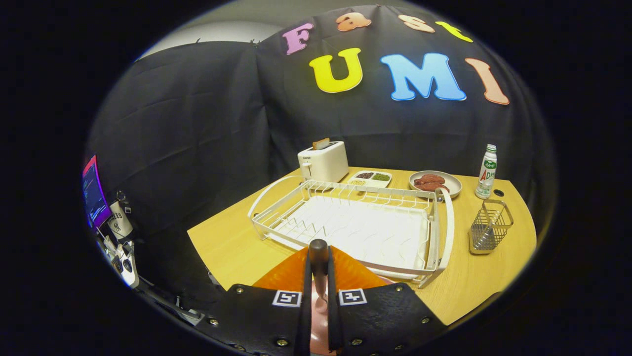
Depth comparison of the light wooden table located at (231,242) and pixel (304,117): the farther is pixel (304,117).
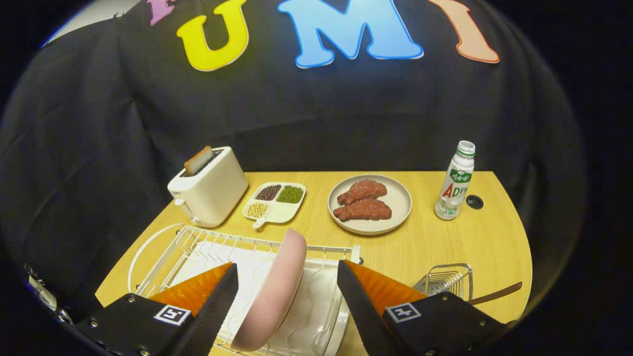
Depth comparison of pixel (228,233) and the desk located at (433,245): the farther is pixel (228,233).
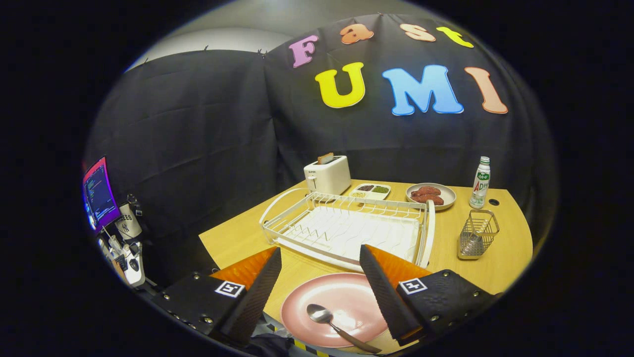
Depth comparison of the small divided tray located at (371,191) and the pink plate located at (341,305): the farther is the small divided tray.
